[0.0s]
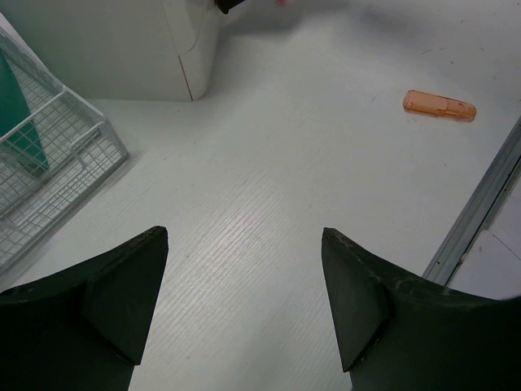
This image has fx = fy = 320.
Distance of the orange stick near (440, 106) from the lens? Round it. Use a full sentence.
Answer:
The distance between the lens and the orange stick near (440, 106) is 39 cm.
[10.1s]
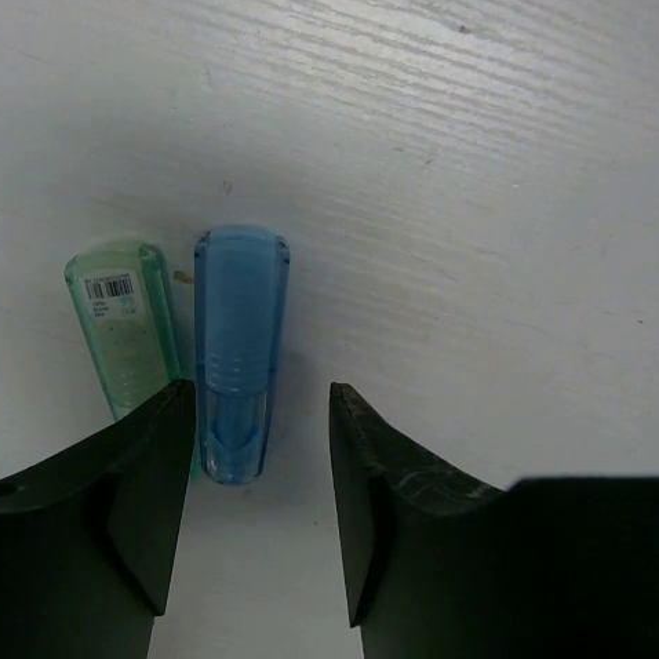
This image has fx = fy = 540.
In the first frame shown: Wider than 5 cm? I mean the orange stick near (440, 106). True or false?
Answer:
false
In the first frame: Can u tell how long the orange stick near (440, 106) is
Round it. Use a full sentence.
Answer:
From one end to the other, the orange stick near (440, 106) is roughly 9 cm.
